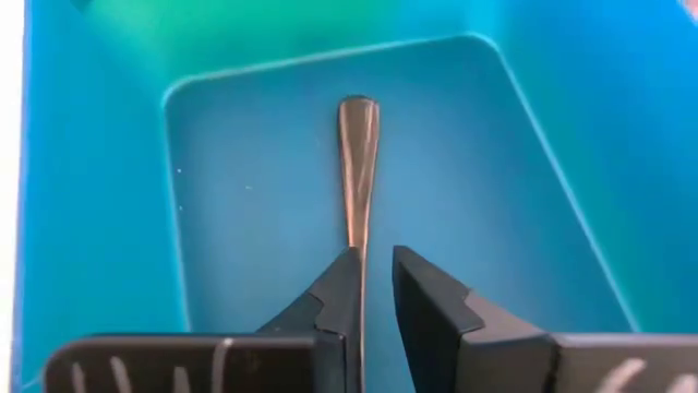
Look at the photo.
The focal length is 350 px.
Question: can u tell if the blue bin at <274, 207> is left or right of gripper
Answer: Left, as far as I can tell.

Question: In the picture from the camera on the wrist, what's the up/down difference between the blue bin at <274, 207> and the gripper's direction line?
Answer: I'd say 0.1 cm up.

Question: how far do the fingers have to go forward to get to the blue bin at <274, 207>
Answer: Something like 4.0 cm.

